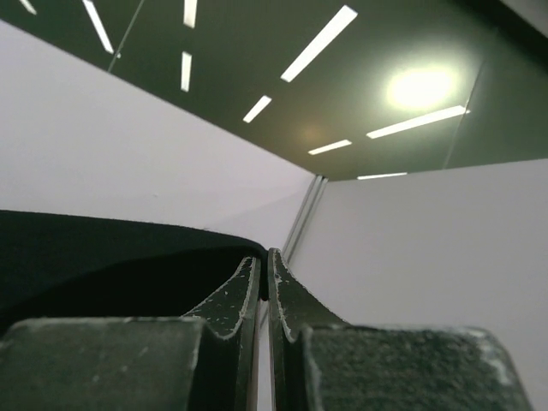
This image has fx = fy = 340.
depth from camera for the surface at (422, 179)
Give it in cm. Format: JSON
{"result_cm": 68.9}

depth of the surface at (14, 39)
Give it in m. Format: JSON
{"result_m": 0.696}

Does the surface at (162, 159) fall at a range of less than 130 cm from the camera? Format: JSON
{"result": true}

